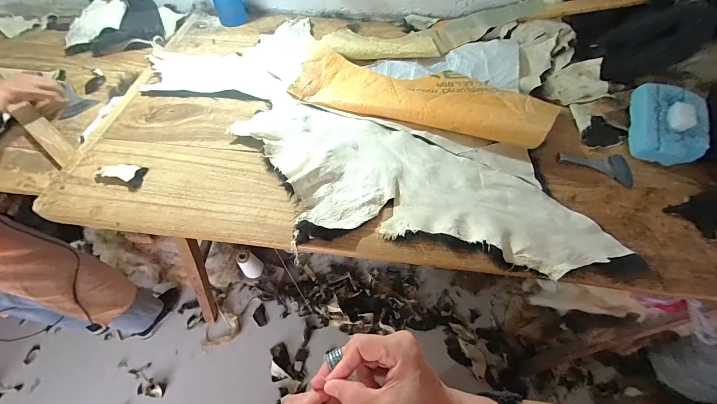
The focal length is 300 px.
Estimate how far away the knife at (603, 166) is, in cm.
60.7
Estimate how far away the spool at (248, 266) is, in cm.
136.7
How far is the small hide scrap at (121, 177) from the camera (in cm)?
60.8
